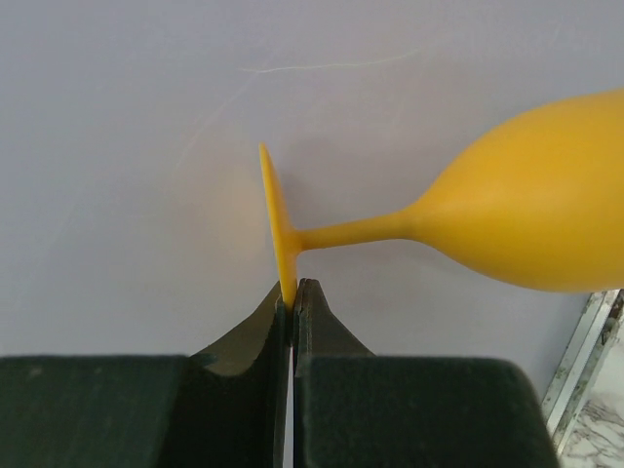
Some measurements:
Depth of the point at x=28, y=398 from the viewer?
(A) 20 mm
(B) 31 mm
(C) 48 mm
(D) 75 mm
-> B
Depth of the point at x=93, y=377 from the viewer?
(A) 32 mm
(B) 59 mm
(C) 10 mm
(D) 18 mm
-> A
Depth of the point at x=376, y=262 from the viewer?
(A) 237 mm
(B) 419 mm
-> A
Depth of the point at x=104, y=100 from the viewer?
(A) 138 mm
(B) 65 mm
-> A
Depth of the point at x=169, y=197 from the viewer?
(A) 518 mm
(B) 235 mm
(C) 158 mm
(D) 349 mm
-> C
